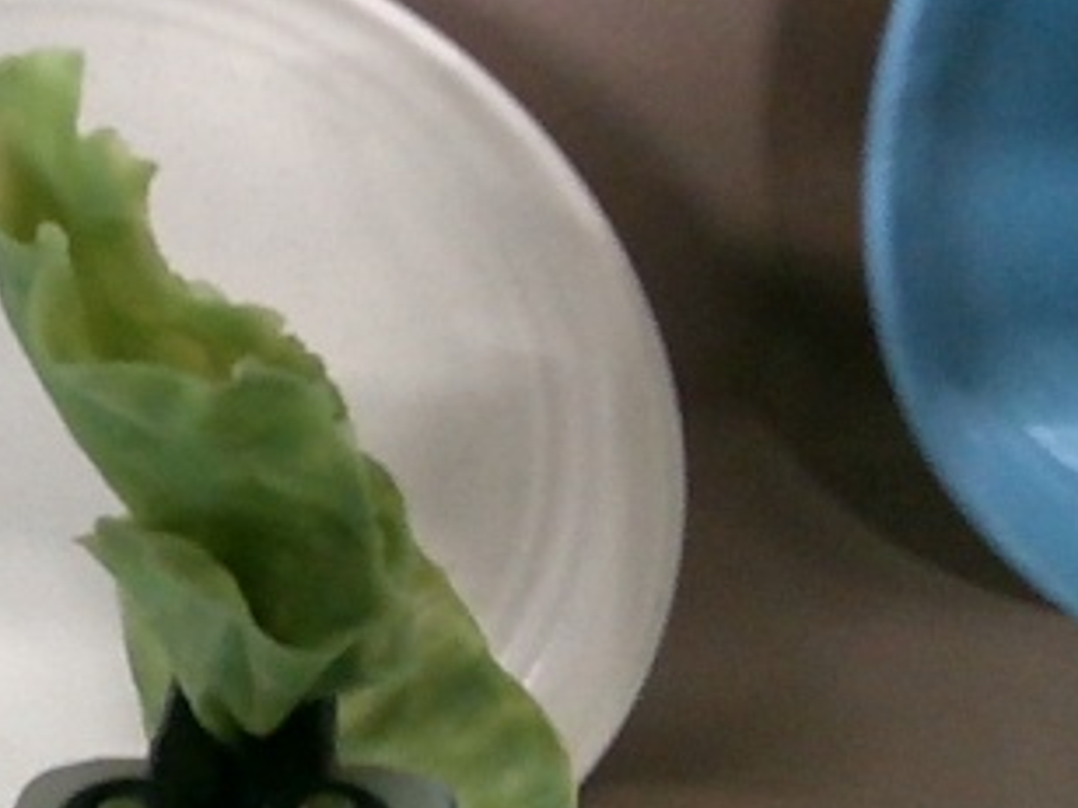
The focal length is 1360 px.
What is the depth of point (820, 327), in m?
0.225
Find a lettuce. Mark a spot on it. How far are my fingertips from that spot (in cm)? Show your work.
Where the fingertips would meet: at (258, 751), depth ≈ 16.4 cm
Lettuce: at (274, 575), depth ≈ 13.0 cm
Ahead = object depth − fingertip depth = 13.0 − 16.4 = -3.4 cm
Right of the fingertips ≈ 0.4 cm
Down from the fingertips ≈ -3.0 cm
Distance = √(ahead² + right² + down²) = √((-3.4)² + 0.4² + (-3.0)²) = 4.6 cm
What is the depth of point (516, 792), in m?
0.148
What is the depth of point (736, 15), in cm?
20.8
